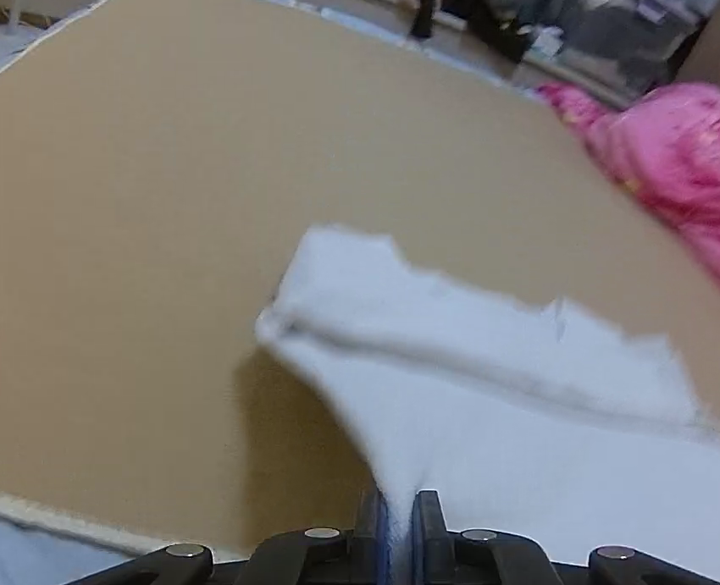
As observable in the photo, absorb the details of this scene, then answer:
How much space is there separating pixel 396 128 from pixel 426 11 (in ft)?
4.163

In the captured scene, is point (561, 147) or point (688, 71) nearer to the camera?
point (561, 147)

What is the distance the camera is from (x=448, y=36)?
219.3cm

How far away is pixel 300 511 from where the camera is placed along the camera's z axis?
40.7 cm

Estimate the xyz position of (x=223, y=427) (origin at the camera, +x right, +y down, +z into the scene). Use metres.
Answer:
(-0.100, 0.096, 0.440)

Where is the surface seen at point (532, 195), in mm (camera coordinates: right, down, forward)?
(309, -181, 1105)

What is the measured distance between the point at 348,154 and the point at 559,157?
2.283ft

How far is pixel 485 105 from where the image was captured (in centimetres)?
149.0

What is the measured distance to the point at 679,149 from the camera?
4.589 feet

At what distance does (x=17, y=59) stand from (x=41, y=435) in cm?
69.4

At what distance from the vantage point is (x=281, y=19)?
144.3 cm

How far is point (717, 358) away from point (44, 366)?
0.962m

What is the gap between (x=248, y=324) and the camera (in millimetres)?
539

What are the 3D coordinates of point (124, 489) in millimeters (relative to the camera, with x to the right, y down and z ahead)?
(-153, 122, 369)

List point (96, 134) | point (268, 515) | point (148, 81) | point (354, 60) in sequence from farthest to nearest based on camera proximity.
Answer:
1. point (354, 60)
2. point (148, 81)
3. point (96, 134)
4. point (268, 515)

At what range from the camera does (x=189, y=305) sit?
1.736ft

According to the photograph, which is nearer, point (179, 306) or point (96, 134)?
point (179, 306)

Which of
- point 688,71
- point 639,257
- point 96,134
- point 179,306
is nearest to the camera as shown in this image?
point 179,306

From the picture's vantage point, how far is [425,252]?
0.771 m

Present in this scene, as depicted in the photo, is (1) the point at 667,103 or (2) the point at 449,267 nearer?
(2) the point at 449,267

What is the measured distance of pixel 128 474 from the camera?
37.9cm

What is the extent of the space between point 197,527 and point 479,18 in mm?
2248

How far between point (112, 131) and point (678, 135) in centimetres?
132.9
